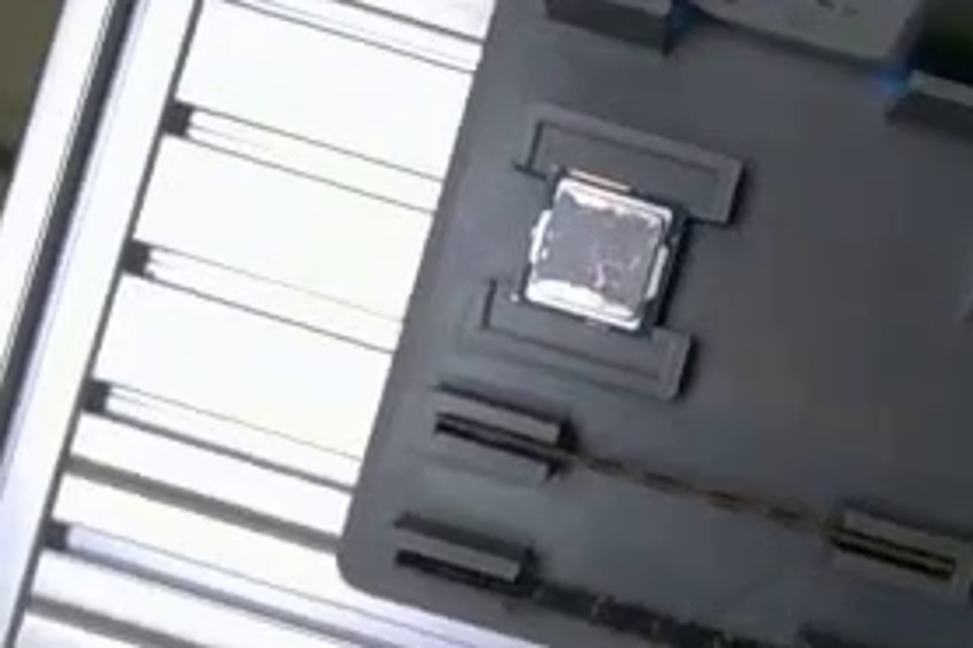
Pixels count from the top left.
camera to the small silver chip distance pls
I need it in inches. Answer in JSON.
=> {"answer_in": 13.9}
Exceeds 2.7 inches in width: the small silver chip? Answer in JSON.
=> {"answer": false}
